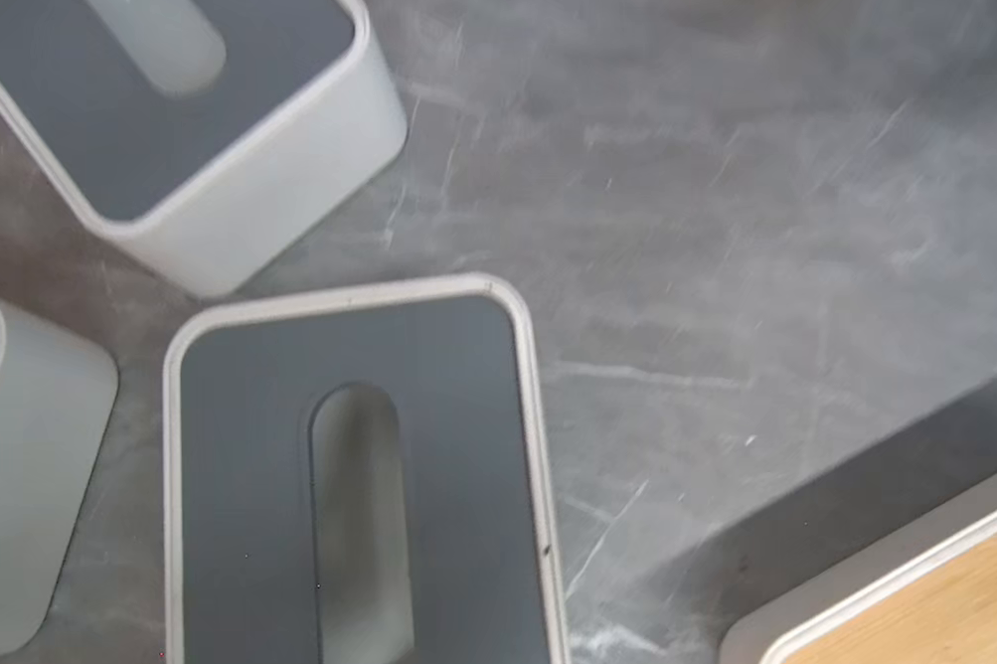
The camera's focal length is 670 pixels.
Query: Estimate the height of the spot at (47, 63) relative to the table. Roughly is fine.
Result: 6 cm
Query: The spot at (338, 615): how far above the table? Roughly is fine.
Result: 5 cm
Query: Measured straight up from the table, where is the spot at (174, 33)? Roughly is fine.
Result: 6 cm
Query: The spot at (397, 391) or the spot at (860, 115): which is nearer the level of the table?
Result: the spot at (860, 115)
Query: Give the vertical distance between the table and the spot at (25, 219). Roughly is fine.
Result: 0 cm
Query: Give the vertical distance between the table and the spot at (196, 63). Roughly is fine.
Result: 6 cm
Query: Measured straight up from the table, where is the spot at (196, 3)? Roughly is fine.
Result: 6 cm
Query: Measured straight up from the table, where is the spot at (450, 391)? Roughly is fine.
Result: 6 cm
